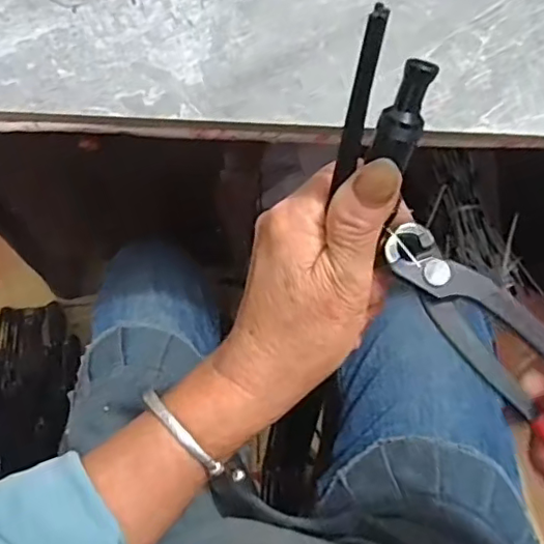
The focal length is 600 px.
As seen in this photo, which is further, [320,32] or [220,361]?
[320,32]

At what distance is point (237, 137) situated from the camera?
0.393m

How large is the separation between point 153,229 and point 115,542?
0.479 metres

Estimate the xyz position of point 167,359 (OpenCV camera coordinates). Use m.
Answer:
(-0.095, 0.077, 0.533)

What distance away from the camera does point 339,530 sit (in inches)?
18.11

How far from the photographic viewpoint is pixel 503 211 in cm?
121.3

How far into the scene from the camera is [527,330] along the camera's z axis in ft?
0.927

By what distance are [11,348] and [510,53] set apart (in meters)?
0.926

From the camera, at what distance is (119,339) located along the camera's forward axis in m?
0.539

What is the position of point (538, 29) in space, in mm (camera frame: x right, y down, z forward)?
(178, -165, 422)

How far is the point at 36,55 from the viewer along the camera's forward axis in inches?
15.02

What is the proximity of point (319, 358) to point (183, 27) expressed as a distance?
0.255 meters

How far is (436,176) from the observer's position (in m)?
1.236

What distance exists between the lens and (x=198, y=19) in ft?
1.311

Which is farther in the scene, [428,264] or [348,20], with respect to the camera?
[348,20]

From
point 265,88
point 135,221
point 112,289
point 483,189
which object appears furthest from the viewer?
point 483,189

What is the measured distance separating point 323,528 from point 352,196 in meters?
0.303

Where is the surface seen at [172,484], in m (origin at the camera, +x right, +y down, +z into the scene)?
(-0.044, 0.092, 0.262)

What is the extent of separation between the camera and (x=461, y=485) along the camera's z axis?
1.594 feet

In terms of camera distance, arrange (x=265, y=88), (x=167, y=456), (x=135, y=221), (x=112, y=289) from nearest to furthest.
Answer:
(x=167, y=456), (x=265, y=88), (x=112, y=289), (x=135, y=221)

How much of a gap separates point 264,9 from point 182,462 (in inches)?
11.83

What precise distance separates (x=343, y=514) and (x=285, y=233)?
28.8cm
